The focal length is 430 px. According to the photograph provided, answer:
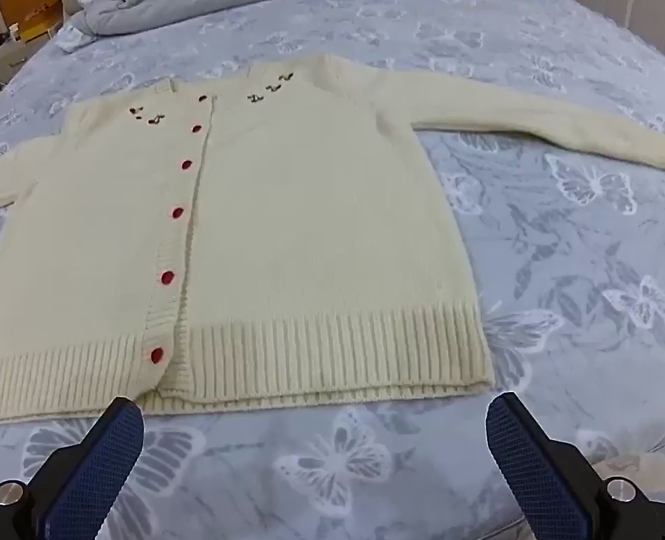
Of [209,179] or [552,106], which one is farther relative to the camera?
[552,106]

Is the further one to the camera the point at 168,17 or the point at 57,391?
the point at 168,17

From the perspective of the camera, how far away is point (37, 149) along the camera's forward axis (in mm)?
546

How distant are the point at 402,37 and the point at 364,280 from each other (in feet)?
1.908

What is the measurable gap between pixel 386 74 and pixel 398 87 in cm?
4.6

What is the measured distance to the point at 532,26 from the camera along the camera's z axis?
0.782m

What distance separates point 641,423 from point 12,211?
26.77 inches

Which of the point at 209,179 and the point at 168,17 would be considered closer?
the point at 209,179

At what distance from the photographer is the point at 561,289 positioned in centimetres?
32.3

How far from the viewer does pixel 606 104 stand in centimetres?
54.1

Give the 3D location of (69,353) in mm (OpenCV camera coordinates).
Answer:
(-214, 67, 299)

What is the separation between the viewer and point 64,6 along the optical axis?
4.463 ft

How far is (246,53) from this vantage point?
2.275ft

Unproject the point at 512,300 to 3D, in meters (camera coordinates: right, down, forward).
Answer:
(0.144, 0.024, 0.321)

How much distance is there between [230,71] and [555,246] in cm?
55.8

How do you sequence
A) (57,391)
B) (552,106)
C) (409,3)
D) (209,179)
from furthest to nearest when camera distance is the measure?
(409,3) → (552,106) → (209,179) → (57,391)

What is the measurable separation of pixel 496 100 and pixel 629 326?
0.363 m

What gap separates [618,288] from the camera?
1.047 feet

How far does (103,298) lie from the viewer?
333 millimetres

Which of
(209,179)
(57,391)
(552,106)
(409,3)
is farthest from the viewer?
(409,3)

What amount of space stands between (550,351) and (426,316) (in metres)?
0.100

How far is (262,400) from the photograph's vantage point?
0.909 feet

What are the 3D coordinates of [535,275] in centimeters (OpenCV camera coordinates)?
(17.2, 0.4, 33.5)
